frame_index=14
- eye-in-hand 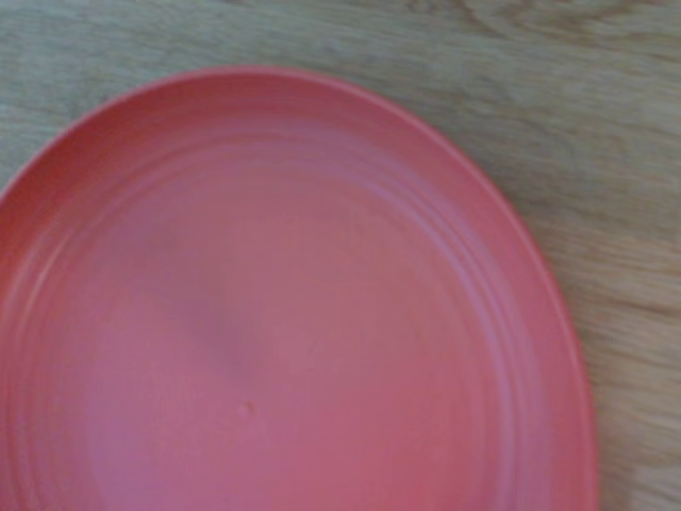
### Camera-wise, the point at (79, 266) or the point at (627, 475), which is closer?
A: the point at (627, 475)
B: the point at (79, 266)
A

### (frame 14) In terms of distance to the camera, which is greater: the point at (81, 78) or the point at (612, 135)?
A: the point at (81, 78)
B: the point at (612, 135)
A

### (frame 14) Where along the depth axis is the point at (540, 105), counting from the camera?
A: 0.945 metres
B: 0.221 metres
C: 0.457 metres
B

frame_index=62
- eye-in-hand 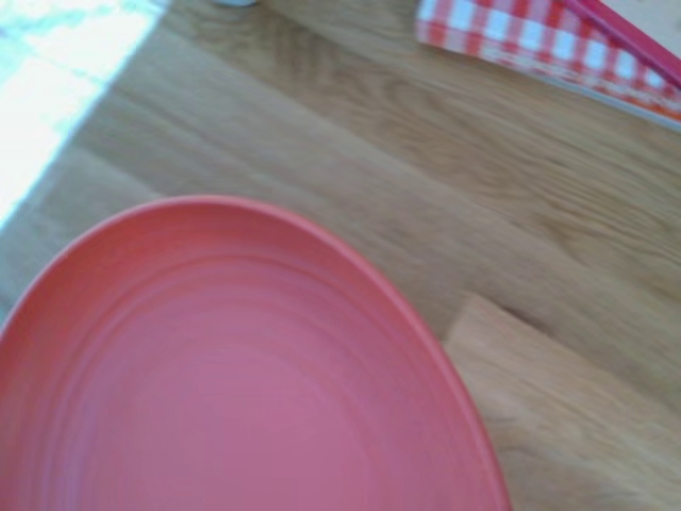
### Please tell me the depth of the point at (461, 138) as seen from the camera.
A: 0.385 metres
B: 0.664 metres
A

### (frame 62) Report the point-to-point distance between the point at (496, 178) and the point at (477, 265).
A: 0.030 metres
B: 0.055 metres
B

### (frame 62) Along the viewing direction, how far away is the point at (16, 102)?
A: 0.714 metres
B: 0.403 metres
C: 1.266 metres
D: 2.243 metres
B

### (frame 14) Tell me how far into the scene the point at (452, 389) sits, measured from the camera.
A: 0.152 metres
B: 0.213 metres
B

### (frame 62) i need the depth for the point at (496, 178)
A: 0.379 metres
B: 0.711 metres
A

